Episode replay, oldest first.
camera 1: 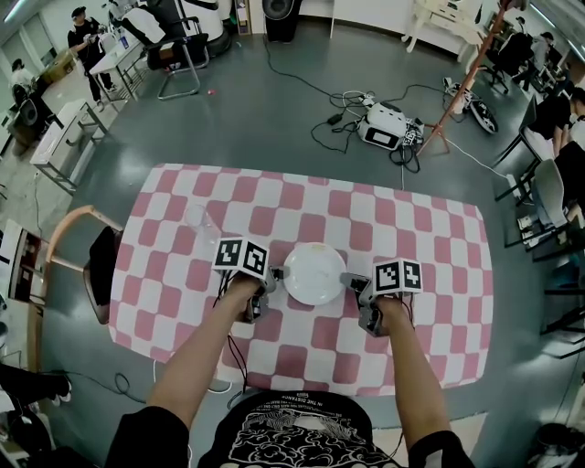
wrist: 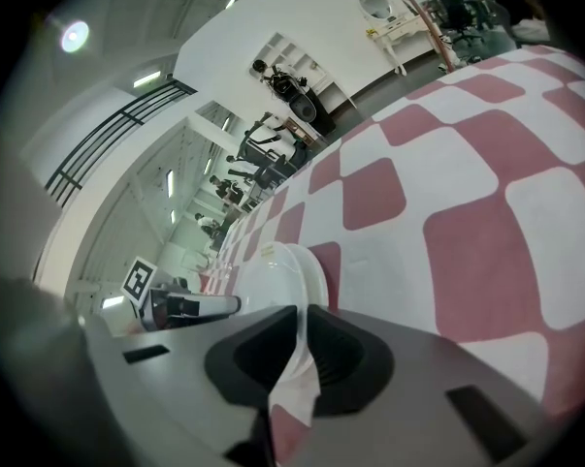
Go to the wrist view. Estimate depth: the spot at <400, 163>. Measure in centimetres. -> approximately 11.6 centimetres
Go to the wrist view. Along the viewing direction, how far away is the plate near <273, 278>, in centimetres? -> approximately 16.1 centimetres
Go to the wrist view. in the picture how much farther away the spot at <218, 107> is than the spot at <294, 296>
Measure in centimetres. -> approximately 310.3 centimetres
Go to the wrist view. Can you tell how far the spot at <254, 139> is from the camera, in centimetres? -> approximately 213.2 centimetres
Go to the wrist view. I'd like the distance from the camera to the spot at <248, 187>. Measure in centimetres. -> approximately 293.6 centimetres
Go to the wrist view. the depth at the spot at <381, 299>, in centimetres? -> approximately 8.6 centimetres
